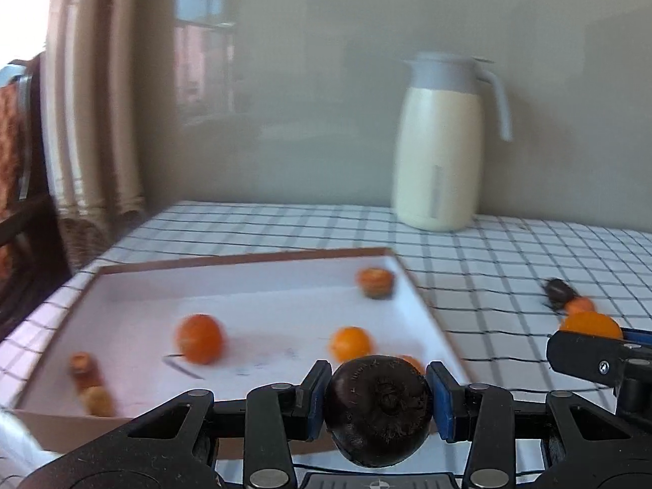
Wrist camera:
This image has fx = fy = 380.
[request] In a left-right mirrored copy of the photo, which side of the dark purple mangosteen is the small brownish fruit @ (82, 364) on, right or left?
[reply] Right.
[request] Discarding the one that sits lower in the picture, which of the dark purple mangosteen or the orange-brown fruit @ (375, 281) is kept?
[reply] The orange-brown fruit.
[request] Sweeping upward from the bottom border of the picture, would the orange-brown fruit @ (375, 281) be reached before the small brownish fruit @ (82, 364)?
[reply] No.
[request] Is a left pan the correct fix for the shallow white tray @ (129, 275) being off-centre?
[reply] Yes.
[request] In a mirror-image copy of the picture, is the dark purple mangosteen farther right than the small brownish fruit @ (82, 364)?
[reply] No.
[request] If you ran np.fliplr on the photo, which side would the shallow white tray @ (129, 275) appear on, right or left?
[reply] Right.
